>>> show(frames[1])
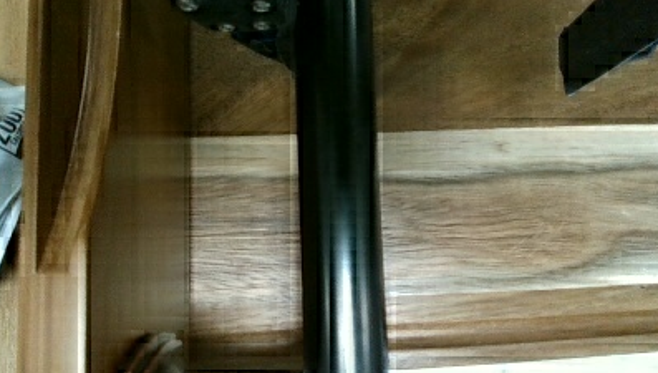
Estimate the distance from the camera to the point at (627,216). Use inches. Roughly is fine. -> 8 in, roughly.
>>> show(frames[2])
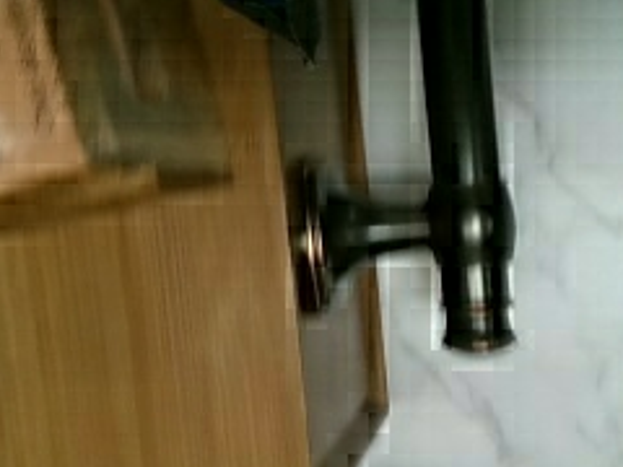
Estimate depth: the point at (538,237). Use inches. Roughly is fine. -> Approximately 13 in.
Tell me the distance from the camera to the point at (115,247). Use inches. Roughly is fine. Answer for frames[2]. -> 9 in, roughly.
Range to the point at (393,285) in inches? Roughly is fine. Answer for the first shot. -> That's 8 in.
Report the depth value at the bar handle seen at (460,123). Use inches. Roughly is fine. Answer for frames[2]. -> Maybe 10 in.
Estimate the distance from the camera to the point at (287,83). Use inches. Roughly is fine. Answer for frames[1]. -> I'd estimate 8 in.
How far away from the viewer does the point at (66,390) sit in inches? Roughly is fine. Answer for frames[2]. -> Roughly 9 in from the viewpoint.
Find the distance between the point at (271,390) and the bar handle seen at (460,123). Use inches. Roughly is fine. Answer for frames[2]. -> It comes to 4 in.
